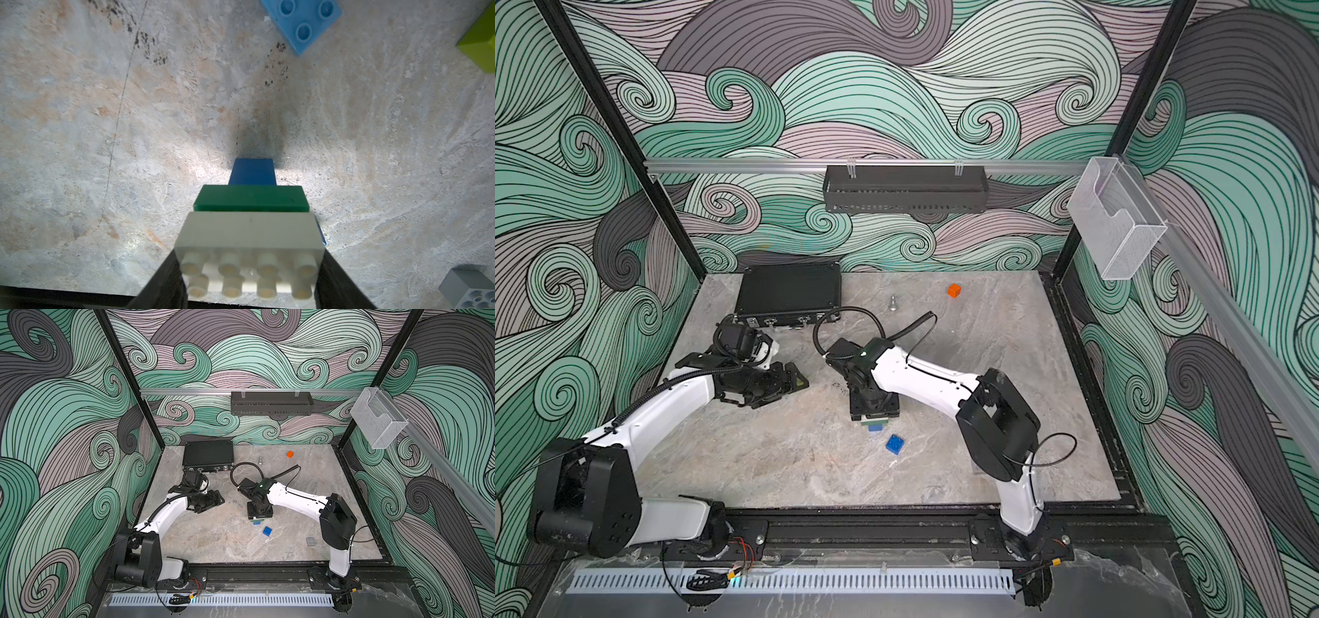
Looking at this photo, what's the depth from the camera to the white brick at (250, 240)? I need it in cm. ~7.6 cm.
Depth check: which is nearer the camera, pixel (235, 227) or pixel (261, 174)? Pixel (235, 227).
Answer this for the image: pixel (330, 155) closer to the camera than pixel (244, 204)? Nope.
